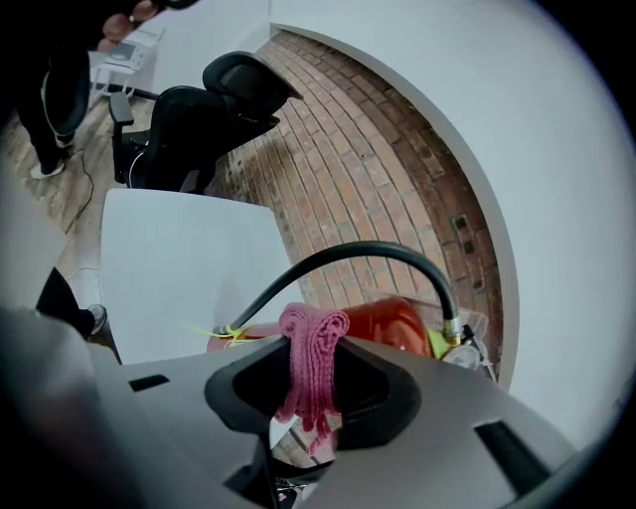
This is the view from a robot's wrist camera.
Query: What distance separates the bunched pink knitted cloth at (310, 363) from the camera in inches? Round it. Reply in plain English.
Result: Relative to the camera, the bunched pink knitted cloth at (310, 363) sits at a depth of 3 in.
Query: How far is point (225, 298) from me, looking through this camera in inches? Round it. Reply in plain English.
Result: The distance between the lens and point (225, 298) is 15 in.
Query: depth of point (294, 194)
[inches] Round it. Reply in plain English.
Result: Point (294, 194) lies at roughly 24 in from the camera.
Query: How far off is point (310, 347) from whoever took this picture in inches? Round it. Reply in plain English.
Result: The distance from the camera to point (310, 347) is 3 in.
